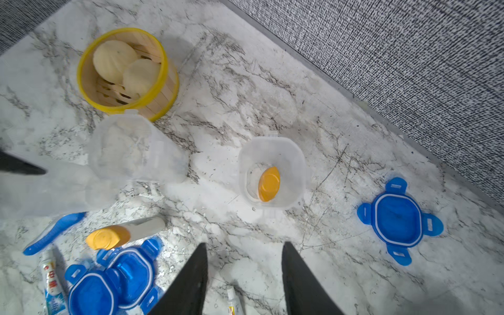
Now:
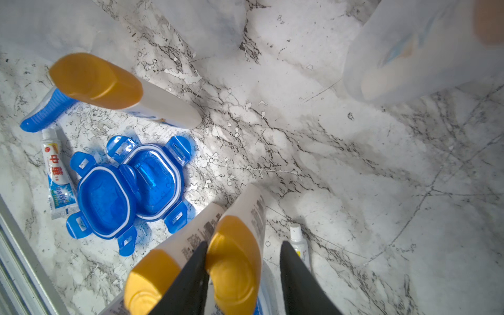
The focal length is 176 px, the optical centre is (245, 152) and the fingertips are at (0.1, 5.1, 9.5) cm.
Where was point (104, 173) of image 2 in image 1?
[93, 278]
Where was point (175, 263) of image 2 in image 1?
out of view
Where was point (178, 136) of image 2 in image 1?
[149, 238]
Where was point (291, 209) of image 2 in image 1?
[228, 276]
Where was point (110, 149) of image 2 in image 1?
[99, 257]
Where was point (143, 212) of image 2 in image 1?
[123, 303]
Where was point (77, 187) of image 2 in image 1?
[68, 294]
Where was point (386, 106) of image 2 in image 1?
[270, 200]
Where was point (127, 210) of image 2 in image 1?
[111, 304]
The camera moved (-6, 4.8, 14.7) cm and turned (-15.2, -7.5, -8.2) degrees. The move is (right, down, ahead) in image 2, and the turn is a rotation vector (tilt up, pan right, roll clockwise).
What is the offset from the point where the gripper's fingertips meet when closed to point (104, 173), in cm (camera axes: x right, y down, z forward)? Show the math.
Match in image 1: (93, 278)
Lens distortion: small
Without the rotation = (93, 278) rotated by (15.2, 7.5, 8.2) degrees = (133, 194)
Shift in x = 133 - 104 = 29 px
Pixels from centre = 133 - 245 = -112 px
Depth = (focal length × move right - pixels from centre × move ahead) / shift = (176 × (-6) - (-112) × 14.7) / 29 = (-1056 - (-1646.4)) / 29 = 590.4 / 29 = 20.4 cm
Right of the camera = (x - centre x) × depth / focal length = (104 - 245) × 20.4 / 176 = -16.3 cm
Down from the camera = (y - centre y) × depth / focal length = (173 - 152) × 20.4 / 176 = 2.4 cm
Offset = (right, down, depth) - fingertips = (-16.3, 2.4, 20.4) - (0.1, 5.1, 9.5) = (-16.4, -2.7, 10.9) cm
Between the fingers? no
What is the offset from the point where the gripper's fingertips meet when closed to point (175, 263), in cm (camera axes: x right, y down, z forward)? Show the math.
Match in image 1: out of view, so can't triangulate
Estimated depth ≈ 10.1 cm
Right of the camera ≈ -4.0 cm
Down from the camera ≈ 5.9 cm
Offset = (right, down, depth) - fingertips = (-4.0, 5.9, 10.1) - (0.1, 5.1, 9.5) = (-4.1, 0.8, 0.6) cm
Between the fingers? maybe
